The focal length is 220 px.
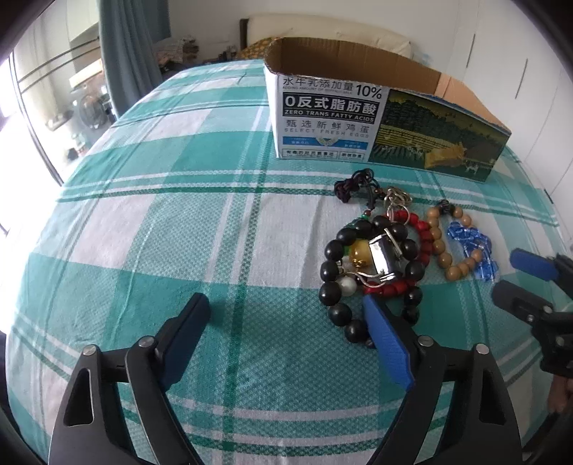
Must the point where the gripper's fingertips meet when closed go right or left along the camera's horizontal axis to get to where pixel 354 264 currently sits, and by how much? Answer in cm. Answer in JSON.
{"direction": "right", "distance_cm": 4.1}

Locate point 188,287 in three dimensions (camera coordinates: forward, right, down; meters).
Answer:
(0.123, -0.059, 0.030)

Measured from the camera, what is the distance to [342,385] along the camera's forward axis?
0.093 metres

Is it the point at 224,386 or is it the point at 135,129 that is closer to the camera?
the point at 224,386

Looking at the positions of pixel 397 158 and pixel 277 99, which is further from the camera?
pixel 397 158

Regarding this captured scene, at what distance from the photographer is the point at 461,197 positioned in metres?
0.177

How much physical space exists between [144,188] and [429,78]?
0.447 metres

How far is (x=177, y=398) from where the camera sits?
8.5cm

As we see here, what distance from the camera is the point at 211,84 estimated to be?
343mm

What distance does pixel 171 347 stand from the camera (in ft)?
0.220

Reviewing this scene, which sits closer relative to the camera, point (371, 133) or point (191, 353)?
point (191, 353)

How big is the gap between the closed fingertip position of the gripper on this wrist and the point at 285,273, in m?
0.013

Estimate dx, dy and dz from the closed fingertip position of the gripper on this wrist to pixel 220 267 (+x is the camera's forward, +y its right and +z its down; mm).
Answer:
(1, -40, -16)

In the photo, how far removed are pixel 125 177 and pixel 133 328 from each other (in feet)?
0.531

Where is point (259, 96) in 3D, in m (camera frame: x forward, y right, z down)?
(0.291, -0.039, -0.218)

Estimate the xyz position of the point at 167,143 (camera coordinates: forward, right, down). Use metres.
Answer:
(0.215, -0.137, -0.108)

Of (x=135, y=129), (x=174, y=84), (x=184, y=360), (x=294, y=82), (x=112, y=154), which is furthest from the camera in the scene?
(x=174, y=84)

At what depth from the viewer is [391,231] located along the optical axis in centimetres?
12.7

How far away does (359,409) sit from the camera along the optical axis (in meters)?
0.085

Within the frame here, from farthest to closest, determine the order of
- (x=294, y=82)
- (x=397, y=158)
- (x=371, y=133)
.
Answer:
(x=397, y=158) → (x=371, y=133) → (x=294, y=82)

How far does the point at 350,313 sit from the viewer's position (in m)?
0.107

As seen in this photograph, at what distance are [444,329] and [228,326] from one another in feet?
0.444

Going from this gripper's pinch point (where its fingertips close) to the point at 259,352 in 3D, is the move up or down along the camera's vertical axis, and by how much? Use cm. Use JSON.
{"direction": "down", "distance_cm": 2.6}

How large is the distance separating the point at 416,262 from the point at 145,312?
0.557ft

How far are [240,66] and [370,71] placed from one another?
0.355 meters

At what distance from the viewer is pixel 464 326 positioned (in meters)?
0.106

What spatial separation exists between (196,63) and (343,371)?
262.6 centimetres
